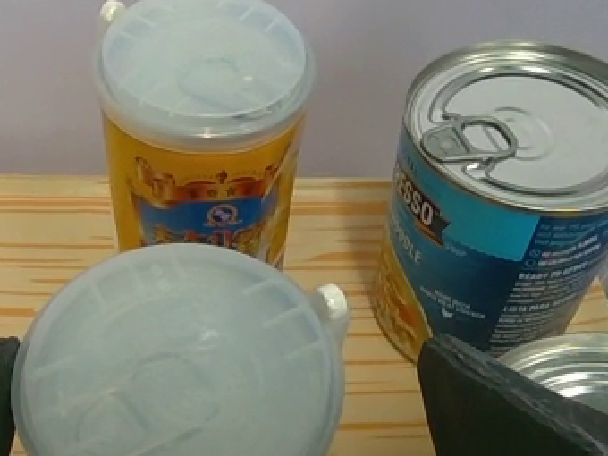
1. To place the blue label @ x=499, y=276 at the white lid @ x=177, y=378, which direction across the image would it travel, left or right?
left
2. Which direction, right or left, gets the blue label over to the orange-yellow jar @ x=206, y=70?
left
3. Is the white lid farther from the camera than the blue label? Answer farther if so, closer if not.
closer
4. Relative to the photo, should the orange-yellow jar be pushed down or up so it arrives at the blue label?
down
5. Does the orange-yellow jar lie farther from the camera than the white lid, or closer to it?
farther
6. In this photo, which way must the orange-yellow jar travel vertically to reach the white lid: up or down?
down
